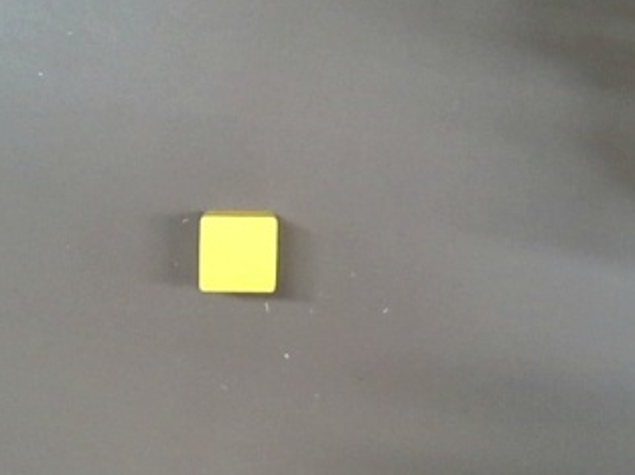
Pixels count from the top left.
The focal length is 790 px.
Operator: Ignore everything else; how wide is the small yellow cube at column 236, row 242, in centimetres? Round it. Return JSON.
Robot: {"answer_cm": 5}
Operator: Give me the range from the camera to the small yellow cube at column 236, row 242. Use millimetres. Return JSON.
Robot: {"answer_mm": 511}
